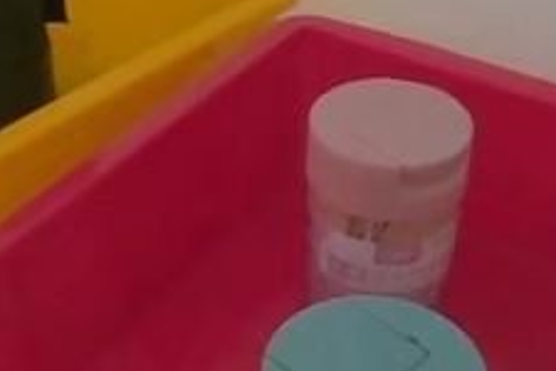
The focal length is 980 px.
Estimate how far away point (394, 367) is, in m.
0.209
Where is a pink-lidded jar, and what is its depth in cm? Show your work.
Location: (391, 139)
Opposite edges: (310, 187), (463, 194)
Size in pixels = sqrt((463 - 310)^2 + (194 - 187)^2) = 153 px
True size ≈ 4.5 cm
Distance = focal length * true size / size in pixels = 980 * 4.5 / 153 = 28.8 cm
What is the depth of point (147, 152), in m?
0.301
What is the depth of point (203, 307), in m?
0.334
